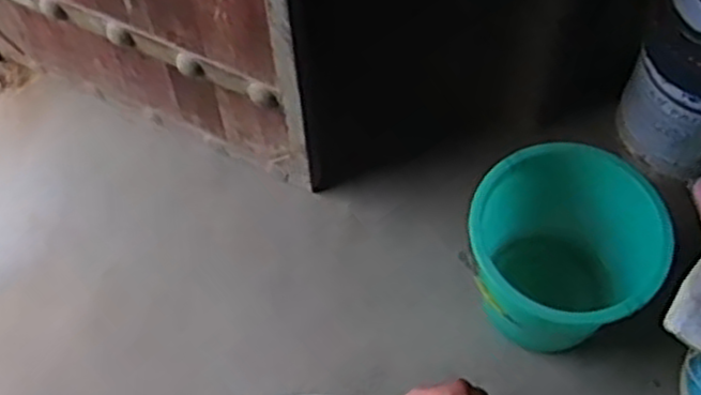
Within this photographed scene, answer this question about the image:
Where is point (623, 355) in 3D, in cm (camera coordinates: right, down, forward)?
(46.3, 26.8, 132.1)

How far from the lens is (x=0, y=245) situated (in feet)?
4.889

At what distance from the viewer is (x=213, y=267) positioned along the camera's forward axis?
59.82 inches

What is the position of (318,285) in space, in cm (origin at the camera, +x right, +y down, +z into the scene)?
(-6.2, 17.0, 152.3)

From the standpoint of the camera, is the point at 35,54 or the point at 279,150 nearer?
the point at 279,150

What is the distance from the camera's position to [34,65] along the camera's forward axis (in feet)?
5.540

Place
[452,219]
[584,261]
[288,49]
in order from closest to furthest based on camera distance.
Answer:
[288,49]
[584,261]
[452,219]

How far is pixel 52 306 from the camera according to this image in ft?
4.712

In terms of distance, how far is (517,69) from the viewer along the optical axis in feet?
4.790

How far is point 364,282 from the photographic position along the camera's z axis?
57.86 inches

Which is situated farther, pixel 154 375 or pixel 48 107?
pixel 48 107

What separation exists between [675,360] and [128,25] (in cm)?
108.9

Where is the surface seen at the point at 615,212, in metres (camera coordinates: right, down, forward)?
(0.419, 0.024, 1.231)

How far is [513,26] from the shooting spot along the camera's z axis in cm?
141.4

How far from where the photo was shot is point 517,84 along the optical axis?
4.840 ft

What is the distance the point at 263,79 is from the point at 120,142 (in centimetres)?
51.7

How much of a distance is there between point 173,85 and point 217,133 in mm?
133

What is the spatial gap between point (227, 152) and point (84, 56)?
1.104 ft

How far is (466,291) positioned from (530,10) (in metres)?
0.517

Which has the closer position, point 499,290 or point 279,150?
point 499,290

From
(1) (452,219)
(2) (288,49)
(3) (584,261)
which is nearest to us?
(2) (288,49)

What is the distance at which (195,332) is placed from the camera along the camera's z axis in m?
1.416

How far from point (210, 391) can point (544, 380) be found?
57.6 cm
